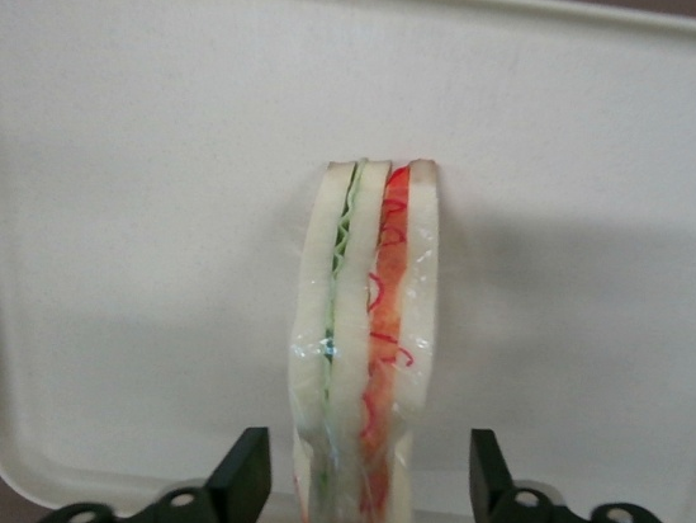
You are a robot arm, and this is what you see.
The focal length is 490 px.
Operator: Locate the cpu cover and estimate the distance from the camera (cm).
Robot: The camera can't see the cpu cover from here.
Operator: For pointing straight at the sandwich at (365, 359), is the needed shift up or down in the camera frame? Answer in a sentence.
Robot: That's a move up.
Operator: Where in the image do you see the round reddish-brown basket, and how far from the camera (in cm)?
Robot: No round reddish-brown basket in view, so I can't say.
